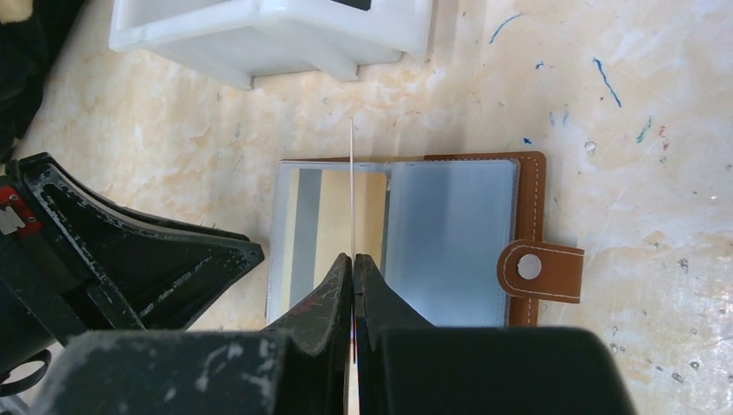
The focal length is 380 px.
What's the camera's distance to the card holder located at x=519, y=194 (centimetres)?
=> 16.7cm
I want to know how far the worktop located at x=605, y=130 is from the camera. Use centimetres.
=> 15.7cm
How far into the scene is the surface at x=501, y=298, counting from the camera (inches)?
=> 6.4in
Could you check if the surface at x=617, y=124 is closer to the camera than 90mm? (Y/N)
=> N
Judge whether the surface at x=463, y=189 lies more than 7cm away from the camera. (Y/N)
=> Y
